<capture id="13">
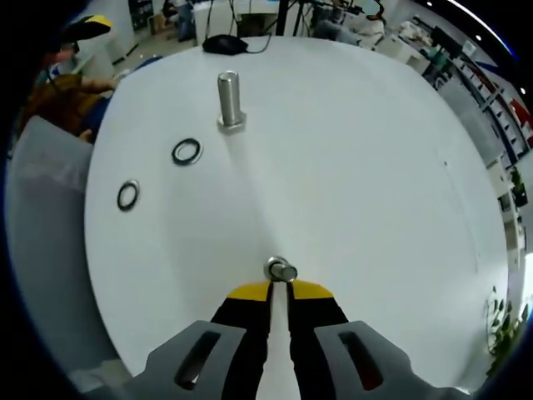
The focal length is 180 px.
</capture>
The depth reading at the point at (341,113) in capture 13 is 21 cm.
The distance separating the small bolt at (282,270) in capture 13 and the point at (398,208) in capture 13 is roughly 15 cm.
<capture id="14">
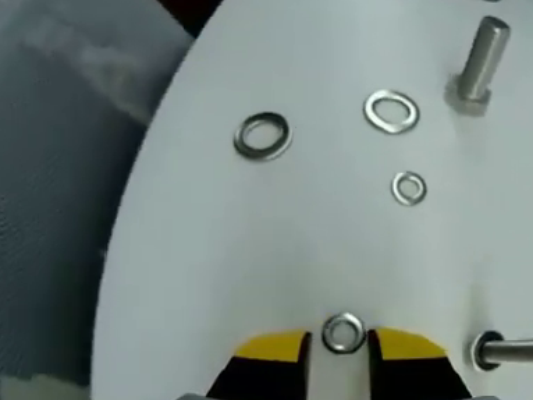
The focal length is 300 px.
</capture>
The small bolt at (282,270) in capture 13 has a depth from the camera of 12 cm.
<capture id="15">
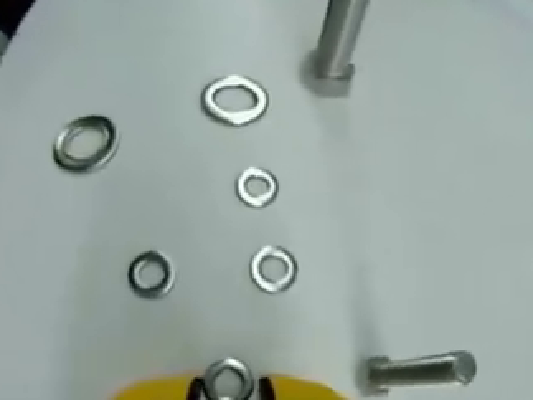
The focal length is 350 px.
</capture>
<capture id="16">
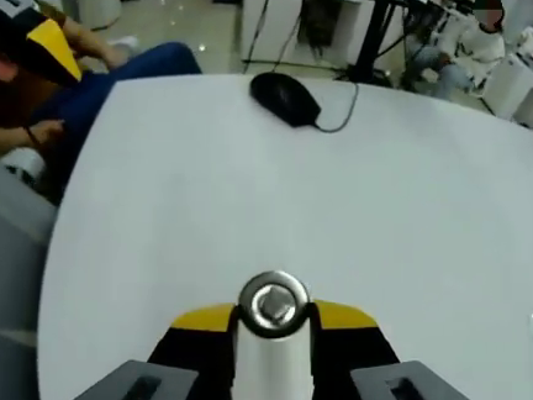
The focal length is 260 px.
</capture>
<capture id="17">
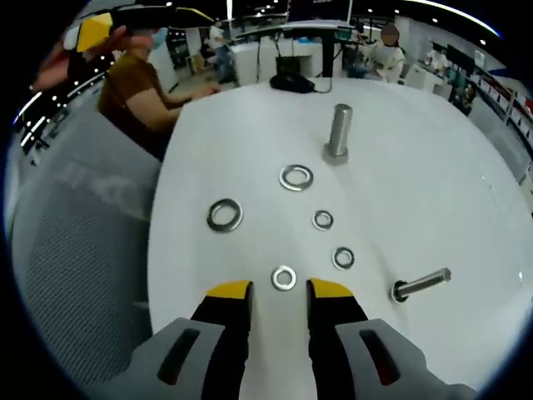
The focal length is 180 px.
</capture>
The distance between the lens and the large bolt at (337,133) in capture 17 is 16 cm.
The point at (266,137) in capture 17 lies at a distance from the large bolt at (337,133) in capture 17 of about 10 cm.
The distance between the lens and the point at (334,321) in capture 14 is 12 cm.
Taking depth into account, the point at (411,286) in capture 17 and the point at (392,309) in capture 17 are 3 cm apart.
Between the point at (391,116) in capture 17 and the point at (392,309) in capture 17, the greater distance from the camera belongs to the point at (391,116) in capture 17.
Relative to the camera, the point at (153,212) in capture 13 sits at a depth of 14 cm.
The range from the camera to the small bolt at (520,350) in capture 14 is 7 cm.
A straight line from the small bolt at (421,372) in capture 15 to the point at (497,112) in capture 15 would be 22 cm long.
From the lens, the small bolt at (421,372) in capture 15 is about 9 cm away.
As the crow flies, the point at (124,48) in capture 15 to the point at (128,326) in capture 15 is 17 cm.
